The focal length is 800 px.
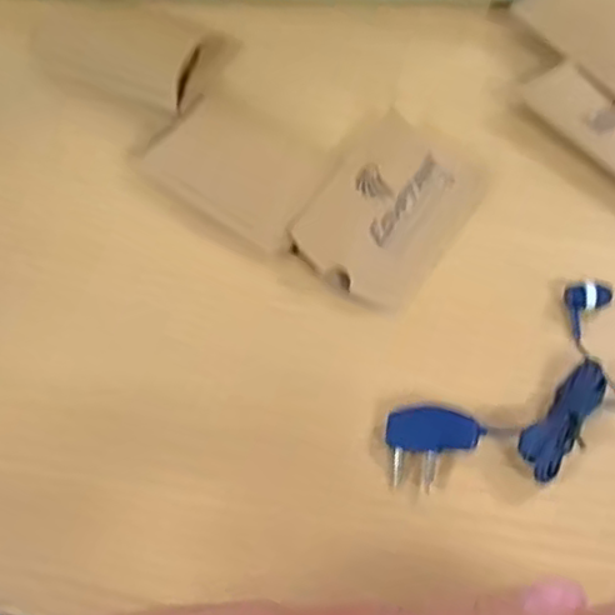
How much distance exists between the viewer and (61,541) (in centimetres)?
29.3

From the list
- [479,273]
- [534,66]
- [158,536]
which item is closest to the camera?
[158,536]

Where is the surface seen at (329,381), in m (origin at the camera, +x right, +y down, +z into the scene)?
(0.009, 0.030, 0.326)

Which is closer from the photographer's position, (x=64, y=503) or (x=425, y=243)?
(x=64, y=503)

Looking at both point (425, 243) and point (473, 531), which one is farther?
point (425, 243)

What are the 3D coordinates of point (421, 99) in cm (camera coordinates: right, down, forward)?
(5.4, -9.8, 37.5)

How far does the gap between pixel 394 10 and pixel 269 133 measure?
3.87 inches

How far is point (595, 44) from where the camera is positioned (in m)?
0.381

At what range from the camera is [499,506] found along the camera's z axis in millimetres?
306

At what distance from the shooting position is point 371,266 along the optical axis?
1.117 ft

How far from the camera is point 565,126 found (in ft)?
1.211

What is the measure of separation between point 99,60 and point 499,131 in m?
0.209

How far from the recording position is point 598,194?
1.183ft

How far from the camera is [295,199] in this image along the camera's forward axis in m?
0.352

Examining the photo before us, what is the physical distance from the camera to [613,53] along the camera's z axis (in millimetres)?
378

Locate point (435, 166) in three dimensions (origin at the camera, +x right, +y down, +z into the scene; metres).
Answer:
(0.057, -0.062, 0.355)

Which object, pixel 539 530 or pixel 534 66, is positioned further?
pixel 534 66

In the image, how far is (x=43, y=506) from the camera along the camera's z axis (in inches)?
11.79

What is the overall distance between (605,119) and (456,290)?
11.2cm

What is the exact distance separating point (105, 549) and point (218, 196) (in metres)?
0.155

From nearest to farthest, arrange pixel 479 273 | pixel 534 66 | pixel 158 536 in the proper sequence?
pixel 158 536 < pixel 479 273 < pixel 534 66

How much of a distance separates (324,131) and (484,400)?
5.59 inches

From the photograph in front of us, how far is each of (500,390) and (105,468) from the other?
0.159 metres
